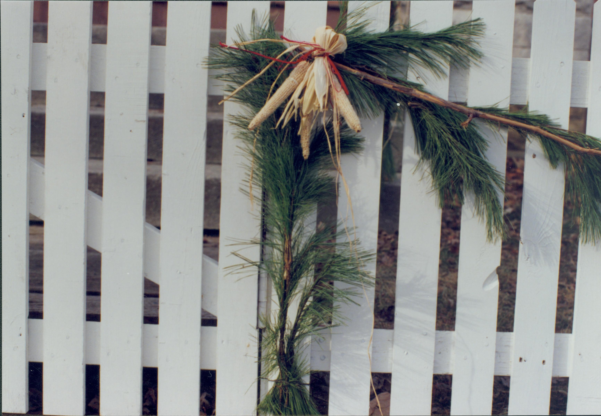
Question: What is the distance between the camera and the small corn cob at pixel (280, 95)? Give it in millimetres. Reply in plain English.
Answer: In this image, the depth of the small corn cob at pixel (280, 95) is roughly 883 mm.

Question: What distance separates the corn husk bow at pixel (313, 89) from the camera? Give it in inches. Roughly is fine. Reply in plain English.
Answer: The corn husk bow at pixel (313, 89) sits 35 in from the camera.

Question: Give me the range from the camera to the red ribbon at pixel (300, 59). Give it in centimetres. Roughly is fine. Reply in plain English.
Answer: The red ribbon at pixel (300, 59) is at a depth of 92 cm.

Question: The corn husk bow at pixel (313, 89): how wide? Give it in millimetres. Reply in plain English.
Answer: The breadth of the corn husk bow at pixel (313, 89) is about 164 mm.

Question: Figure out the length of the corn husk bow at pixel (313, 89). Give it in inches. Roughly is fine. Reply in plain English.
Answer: The true length of the corn husk bow at pixel (313, 89), not its pixel size, is 10 in.

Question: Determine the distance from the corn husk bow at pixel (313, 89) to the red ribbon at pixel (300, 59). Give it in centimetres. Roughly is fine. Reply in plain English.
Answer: From the corn husk bow at pixel (313, 89) to the red ribbon at pixel (300, 59) it is 8 cm.

